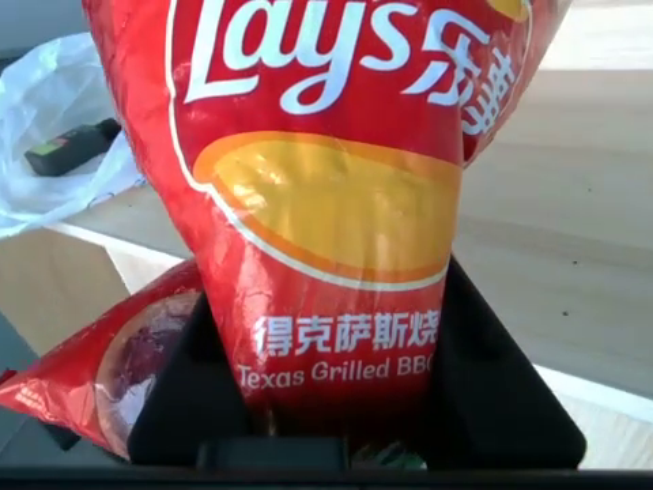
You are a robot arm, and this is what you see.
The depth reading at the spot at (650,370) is 29.1 cm.
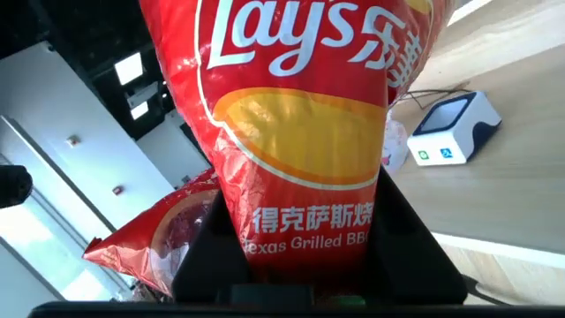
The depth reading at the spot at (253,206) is 7.0 cm.
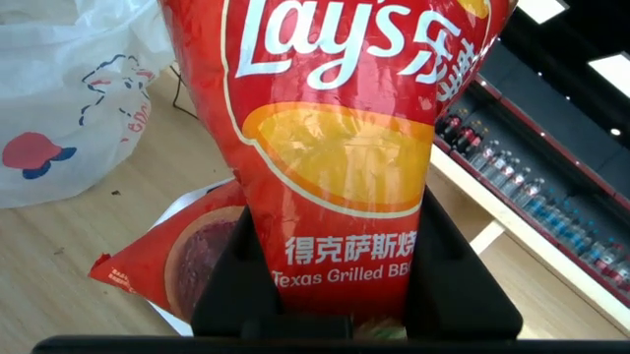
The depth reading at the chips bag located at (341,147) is 6.7 cm.
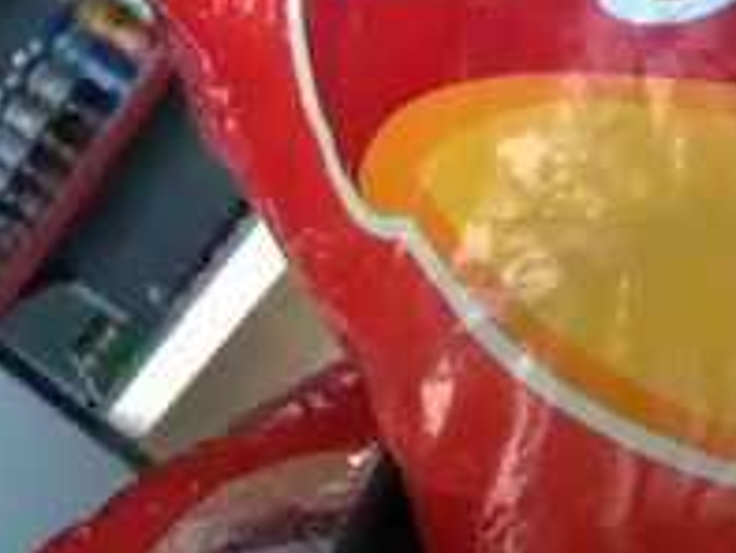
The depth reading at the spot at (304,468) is 10.9 cm.
